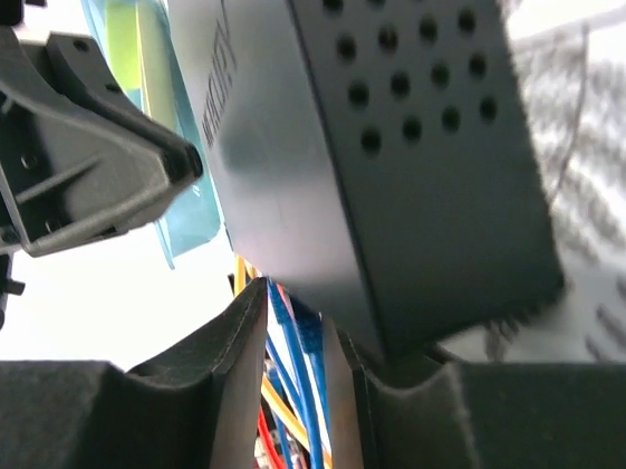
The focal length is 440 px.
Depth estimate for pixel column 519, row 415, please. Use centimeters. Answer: 3.2 cm
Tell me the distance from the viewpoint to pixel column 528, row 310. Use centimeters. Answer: 6.3 cm
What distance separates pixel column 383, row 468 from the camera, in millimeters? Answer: 61 mm
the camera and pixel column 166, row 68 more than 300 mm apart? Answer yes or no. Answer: Yes
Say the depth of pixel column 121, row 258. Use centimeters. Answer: 73.5 cm
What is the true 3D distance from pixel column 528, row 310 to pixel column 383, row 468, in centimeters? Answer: 3.0 cm
